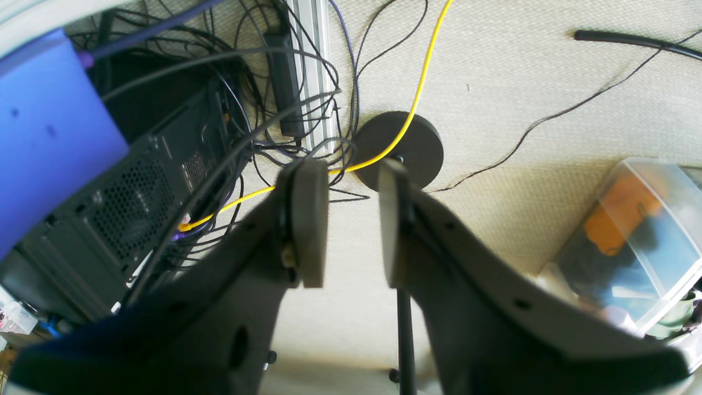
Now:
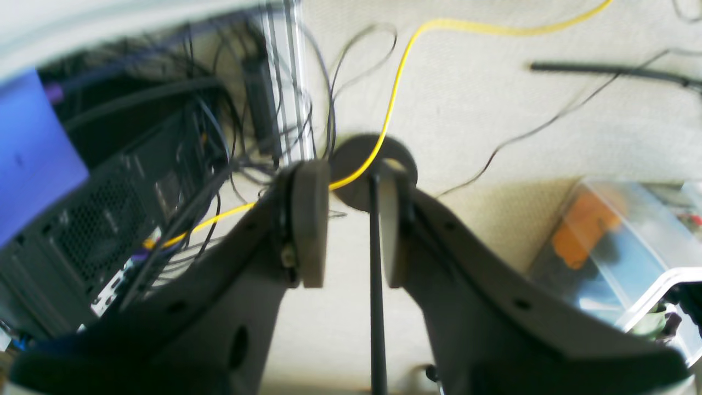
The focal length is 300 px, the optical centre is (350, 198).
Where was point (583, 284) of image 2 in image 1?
[617, 271]
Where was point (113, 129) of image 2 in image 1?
[139, 108]
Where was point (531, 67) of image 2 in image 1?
[574, 36]
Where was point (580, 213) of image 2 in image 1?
[619, 196]
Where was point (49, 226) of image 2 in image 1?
[82, 206]
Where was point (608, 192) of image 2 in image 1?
[650, 174]
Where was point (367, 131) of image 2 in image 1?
[393, 110]
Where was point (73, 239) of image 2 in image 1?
[108, 219]
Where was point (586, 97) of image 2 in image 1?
[631, 71]
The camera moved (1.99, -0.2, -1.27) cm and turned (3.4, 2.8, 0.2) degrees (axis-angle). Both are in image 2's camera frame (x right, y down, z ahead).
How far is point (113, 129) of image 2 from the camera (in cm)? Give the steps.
Match in image 1: (139, 108)
Lens distortion: small
With the camera's turn undone = (139, 108) rotated by (-3.4, -2.8, -0.2) degrees = (120, 125)
Shift in x = 120 - 113 = 7 px, too small to triangulate
Depth ≈ 44.1 cm
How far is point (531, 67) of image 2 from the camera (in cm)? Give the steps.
Match in image 1: (574, 36)
Lens distortion: small
With the camera's turn undone = (574, 36) rotated by (-3.4, -2.8, -0.2) degrees = (546, 63)
Shift in x = 546 - 531 = 15 px
Pixels from centre = 546 - 350 = 196 px
Depth = (focal length * move right - pixels from centre * move ahead) / shift = (300 * 1.99 - 196 * (-1.27)) / 15 = (597 - (-248.92)) / 15 = 845.92 / 15 = 56.4 cm
